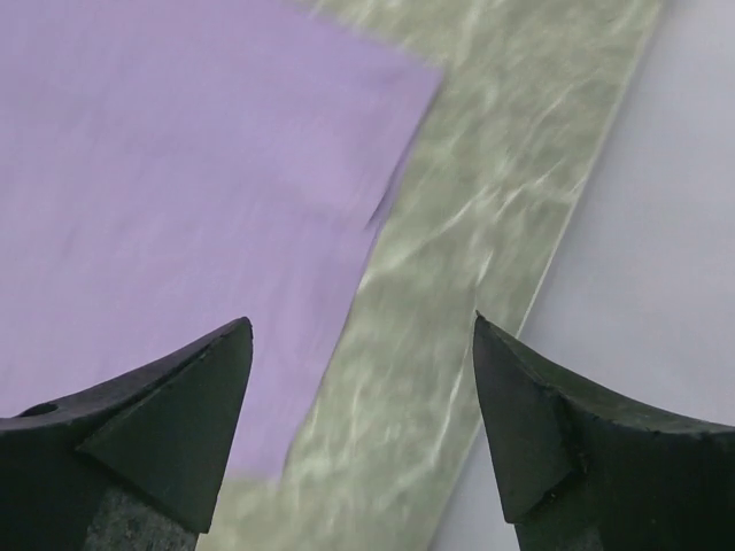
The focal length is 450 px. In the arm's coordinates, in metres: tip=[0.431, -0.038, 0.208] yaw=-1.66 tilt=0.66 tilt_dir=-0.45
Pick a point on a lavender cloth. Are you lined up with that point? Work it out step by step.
Lavender cloth: pixel (202, 152)
Spot straight below the gripper: (302, 231)
Offset right in the picture: about -0.064 m
Offset up in the picture: about 0.058 m
Picture right, in the arm's axes = (cos(yaw), sin(yaw)) = (cos(-1.66), sin(-1.66)) = (-0.089, -0.996)
Picture up, in the arm's axes = (-sin(yaw), cos(yaw)) = (0.996, -0.089)
Move = offset right * picture right + offset up * picture up = -0.064 * (-0.089, -0.996) + 0.058 * (0.996, -0.089) = (0.063, 0.059) m
New position = tip + move = (0.431, -0.038) + (0.063, 0.059) = (0.494, 0.021) m
Length of the move = sqrt(0.063^2 + 0.059^2) = 0.086 m
Lined up (within 0.02 m)? 0.086 >= 0.02, so no
